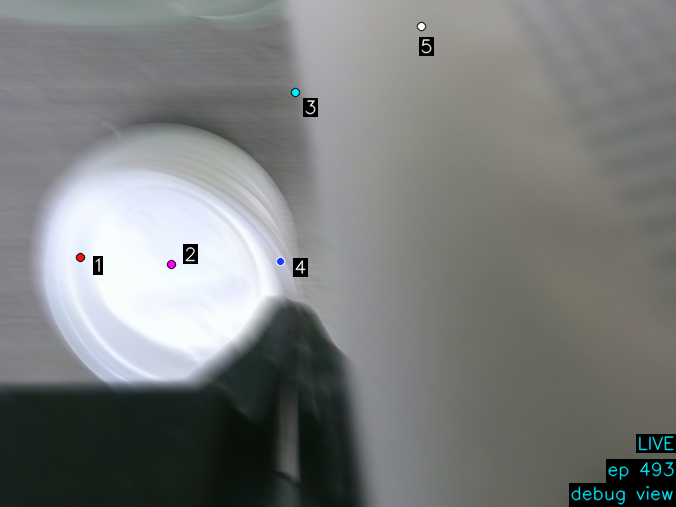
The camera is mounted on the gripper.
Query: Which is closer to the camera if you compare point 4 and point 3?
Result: point 4
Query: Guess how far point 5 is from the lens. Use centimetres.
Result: approx. 18.1 cm
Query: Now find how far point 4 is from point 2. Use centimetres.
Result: approx. 3.7 cm
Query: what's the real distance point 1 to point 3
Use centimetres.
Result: approx. 10.3 cm
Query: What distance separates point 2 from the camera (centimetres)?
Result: approx. 15.0 cm
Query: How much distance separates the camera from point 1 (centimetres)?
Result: approx. 14.5 cm
